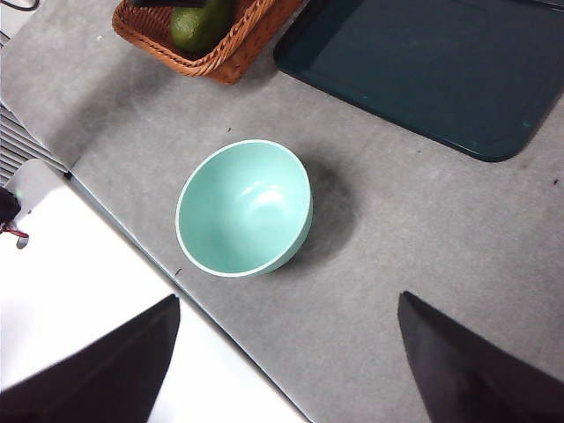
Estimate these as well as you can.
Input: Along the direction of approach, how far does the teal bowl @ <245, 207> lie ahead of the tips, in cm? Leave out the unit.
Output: 25.1
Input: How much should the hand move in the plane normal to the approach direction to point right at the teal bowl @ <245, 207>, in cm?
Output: 4.2 to the left / 6.3 down
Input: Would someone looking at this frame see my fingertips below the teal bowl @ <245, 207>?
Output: yes
